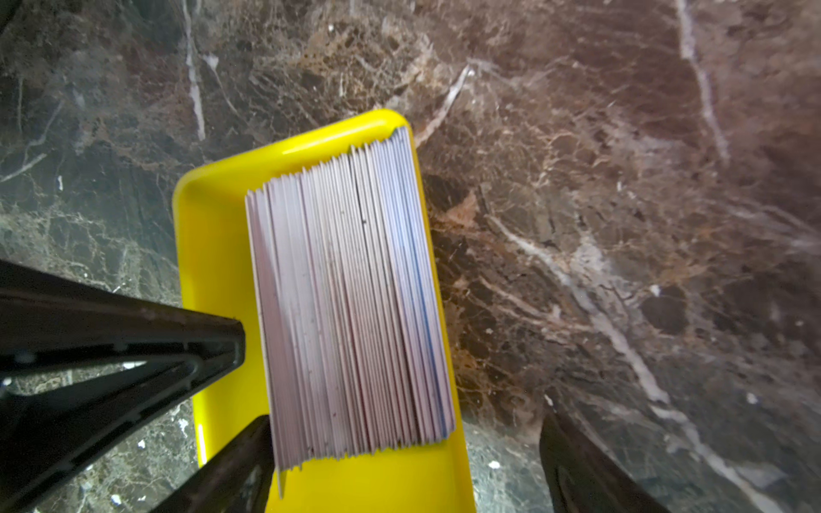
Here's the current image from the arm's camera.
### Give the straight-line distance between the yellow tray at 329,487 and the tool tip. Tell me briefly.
Estimated at 5.0 centimeters.

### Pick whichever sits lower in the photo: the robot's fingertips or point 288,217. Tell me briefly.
The robot's fingertips are lower in the photo.

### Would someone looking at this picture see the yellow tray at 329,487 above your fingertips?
No.

